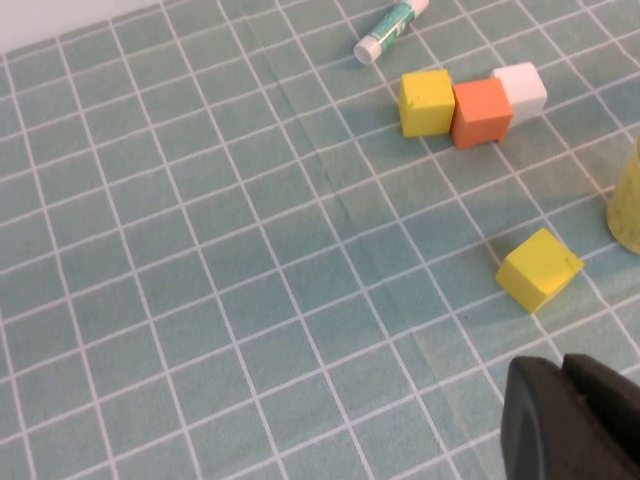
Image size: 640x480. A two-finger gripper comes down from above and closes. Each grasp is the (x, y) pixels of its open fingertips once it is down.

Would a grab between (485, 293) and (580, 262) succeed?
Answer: Yes

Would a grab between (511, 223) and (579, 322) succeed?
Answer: Yes

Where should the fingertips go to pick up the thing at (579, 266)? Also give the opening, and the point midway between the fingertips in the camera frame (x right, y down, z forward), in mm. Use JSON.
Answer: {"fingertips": [[490, 306], [580, 254]], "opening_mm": 74, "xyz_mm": [142, 23, 406]}

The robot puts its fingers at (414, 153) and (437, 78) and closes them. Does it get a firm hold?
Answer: Yes

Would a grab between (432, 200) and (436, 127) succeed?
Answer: No

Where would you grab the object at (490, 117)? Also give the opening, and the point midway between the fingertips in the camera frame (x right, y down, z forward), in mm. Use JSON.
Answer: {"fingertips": [[439, 165], [456, 75]], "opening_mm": 88, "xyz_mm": [97, -98, 467]}

